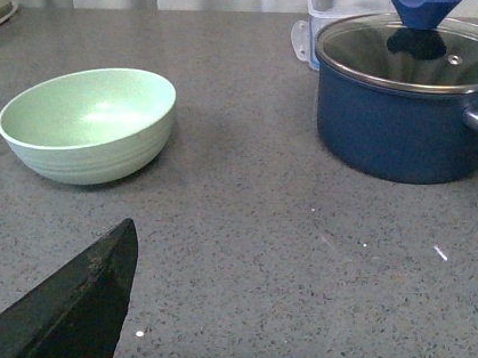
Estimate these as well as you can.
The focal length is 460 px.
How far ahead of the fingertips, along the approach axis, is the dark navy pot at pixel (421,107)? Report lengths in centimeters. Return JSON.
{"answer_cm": 21.3}

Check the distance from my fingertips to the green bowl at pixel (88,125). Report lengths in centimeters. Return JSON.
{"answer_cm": 37.1}

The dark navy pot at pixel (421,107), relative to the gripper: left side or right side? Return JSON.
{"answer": "right"}

